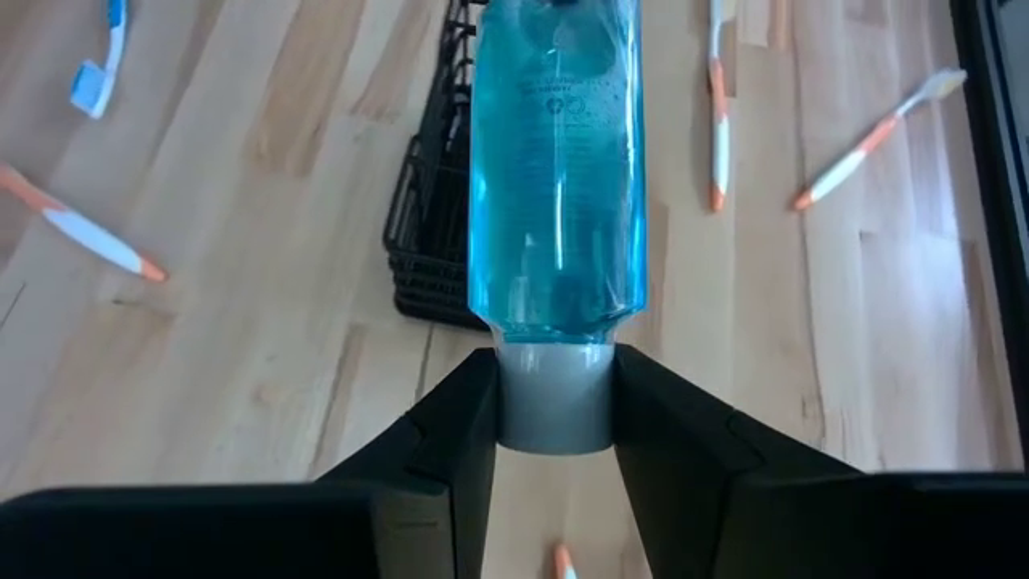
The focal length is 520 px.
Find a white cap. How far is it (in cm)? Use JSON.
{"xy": [555, 375], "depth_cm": 9.3}
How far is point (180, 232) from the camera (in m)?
0.287
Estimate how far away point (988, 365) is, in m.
0.324
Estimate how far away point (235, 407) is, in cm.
26.3
